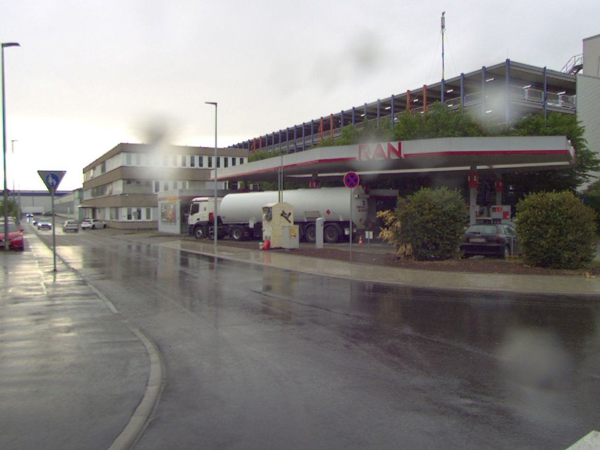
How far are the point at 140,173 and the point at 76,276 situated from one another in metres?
55.5

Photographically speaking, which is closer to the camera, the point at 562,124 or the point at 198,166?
the point at 562,124

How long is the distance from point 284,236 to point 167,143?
4893cm

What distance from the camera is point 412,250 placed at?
1732 centimetres

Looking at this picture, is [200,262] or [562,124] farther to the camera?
[562,124]

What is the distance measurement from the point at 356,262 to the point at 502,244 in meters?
5.59

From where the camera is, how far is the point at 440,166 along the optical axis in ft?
119

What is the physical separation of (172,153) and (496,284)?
60934 mm

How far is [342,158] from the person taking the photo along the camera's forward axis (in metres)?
28.6

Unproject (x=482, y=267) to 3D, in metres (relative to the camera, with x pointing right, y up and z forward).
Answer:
(5.56, -1.23, 15.63)

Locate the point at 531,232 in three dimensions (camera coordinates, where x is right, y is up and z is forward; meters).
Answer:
(7.03, -0.21, 15.57)

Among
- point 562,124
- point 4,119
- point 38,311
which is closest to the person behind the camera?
point 38,311

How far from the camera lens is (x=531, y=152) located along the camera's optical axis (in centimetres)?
2579

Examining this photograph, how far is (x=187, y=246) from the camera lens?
92.4 ft

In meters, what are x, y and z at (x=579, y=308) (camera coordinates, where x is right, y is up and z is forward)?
(8.03, -2.30, 14.76)

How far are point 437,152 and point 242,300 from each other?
1849 centimetres

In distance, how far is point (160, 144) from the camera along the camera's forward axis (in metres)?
67.2

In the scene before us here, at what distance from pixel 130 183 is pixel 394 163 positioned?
1745 inches

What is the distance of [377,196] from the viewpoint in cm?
4782

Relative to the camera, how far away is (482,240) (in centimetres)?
1863

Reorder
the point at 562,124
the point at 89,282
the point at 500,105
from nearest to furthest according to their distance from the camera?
the point at 89,282 → the point at 562,124 → the point at 500,105

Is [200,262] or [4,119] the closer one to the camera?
[4,119]

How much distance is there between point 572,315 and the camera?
48.4 feet
